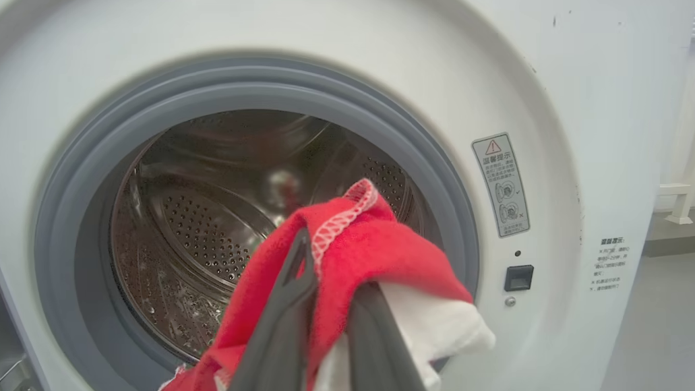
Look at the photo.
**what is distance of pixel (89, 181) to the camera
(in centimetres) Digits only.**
19.0

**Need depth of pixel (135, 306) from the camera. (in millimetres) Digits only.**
306

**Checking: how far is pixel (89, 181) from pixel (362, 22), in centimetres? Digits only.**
19.2

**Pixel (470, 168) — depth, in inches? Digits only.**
9.1

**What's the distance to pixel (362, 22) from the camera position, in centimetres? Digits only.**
18.6

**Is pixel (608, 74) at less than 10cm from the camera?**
No.

